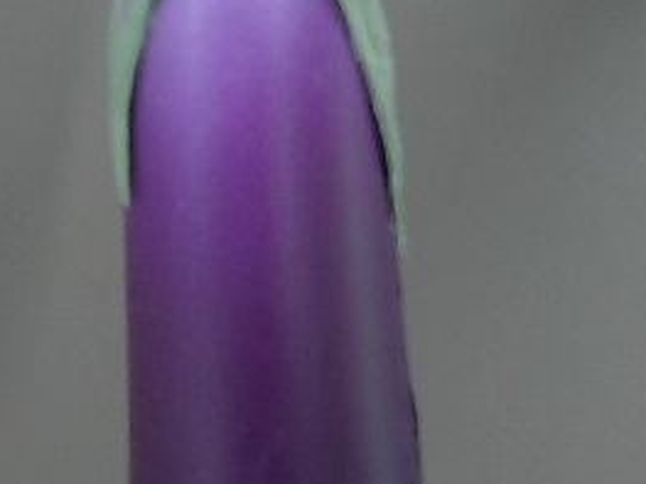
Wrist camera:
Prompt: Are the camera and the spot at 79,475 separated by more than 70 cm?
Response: Nope.

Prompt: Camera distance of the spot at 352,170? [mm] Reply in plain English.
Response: The camera is separated from the spot at 352,170 by 115 mm.

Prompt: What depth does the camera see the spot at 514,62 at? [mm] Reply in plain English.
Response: In camera coordinates, the spot at 514,62 has a depth of 360 mm.

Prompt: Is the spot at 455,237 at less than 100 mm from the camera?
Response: Nope.

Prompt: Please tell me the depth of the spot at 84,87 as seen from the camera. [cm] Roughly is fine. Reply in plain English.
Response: Looking through the camera, the spot at 84,87 is about 35 cm away.

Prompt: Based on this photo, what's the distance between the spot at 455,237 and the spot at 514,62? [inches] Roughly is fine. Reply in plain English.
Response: The direct distance between the spot at 455,237 and the spot at 514,62 works out to 2 in.

